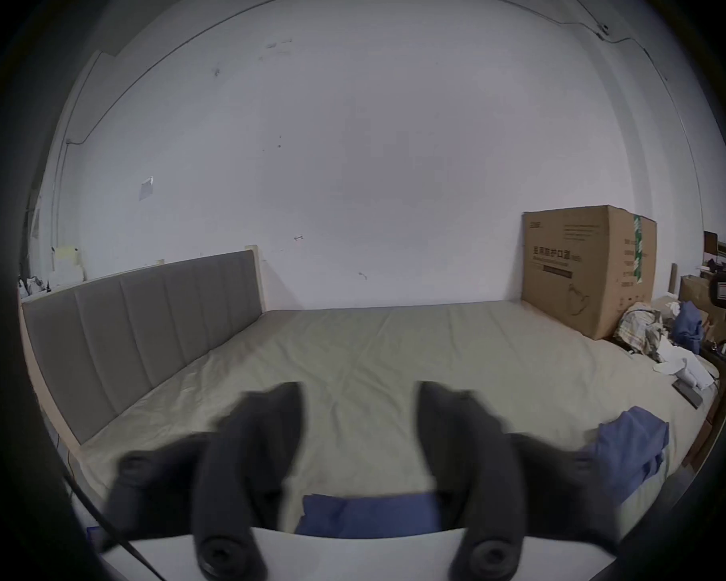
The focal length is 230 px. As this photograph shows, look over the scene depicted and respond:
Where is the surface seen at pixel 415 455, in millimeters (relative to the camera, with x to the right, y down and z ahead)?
(90, 282, 316)

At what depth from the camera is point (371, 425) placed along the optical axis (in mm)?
397

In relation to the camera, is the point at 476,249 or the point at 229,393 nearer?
the point at 229,393

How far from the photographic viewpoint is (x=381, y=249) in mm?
1124

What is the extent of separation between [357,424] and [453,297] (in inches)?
36.20

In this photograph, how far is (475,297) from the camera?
44.61 inches

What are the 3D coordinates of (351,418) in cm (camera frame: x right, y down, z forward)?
(-2.3, 26.5, 42.0)

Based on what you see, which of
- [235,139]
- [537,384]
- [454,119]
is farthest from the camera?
[235,139]

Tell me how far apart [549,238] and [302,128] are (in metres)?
1.39

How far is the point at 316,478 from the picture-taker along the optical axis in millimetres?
275

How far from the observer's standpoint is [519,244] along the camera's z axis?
41.30 inches

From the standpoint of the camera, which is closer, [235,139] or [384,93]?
[384,93]

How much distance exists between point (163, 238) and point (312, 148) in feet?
4.25

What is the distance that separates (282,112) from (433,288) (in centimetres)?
132.0

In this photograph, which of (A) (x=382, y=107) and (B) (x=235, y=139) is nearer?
(A) (x=382, y=107)

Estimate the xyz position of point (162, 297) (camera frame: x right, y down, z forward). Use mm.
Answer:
(-627, 25, 524)

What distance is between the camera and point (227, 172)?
108.4 cm

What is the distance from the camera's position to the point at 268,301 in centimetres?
123.7

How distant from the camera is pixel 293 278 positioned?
1.20m

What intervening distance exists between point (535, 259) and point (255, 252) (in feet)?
4.96

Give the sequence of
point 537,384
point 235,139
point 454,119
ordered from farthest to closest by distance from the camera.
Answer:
1. point 235,139
2. point 454,119
3. point 537,384

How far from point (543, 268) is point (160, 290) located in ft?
5.15

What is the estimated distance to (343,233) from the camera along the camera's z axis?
1.12 m
